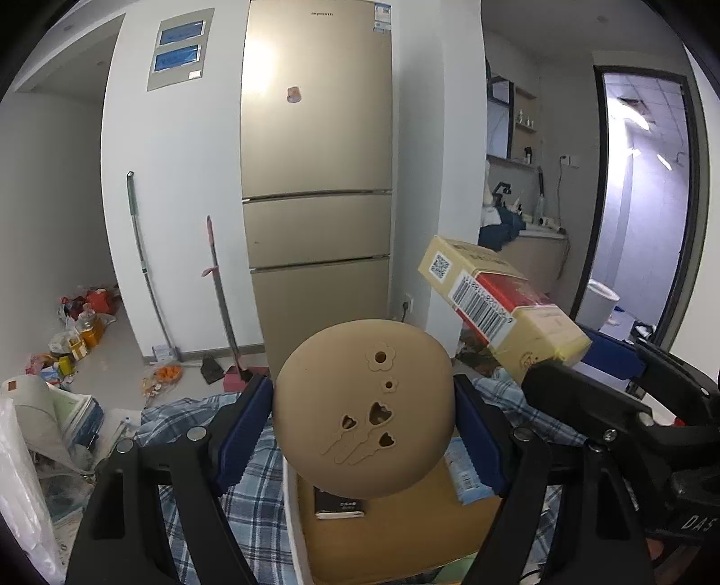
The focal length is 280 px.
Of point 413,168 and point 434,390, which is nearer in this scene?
point 434,390

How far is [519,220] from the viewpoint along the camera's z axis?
4.042ft

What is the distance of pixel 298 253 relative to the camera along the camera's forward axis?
960 mm

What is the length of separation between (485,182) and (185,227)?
60.91 inches

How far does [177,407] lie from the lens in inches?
10.59

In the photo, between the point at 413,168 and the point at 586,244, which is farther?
the point at 586,244

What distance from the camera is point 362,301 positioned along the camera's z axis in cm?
111.5

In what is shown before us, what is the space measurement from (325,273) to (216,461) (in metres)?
0.970

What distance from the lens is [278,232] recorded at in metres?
0.906

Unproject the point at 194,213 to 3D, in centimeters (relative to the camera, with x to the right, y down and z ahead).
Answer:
(-86.8, -47.2, 121.2)

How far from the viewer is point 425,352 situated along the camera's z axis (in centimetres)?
11.8

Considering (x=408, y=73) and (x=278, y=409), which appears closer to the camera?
(x=278, y=409)

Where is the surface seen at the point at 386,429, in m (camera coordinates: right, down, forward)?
(0.011, 0.050, 0.101)

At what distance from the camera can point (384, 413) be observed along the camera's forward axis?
0.108 m

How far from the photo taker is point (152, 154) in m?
0.984

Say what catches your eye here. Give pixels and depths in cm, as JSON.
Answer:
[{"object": "fridge door", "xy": [315, 99], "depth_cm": 72.6}]

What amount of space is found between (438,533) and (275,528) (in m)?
0.168

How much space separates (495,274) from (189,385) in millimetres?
1704
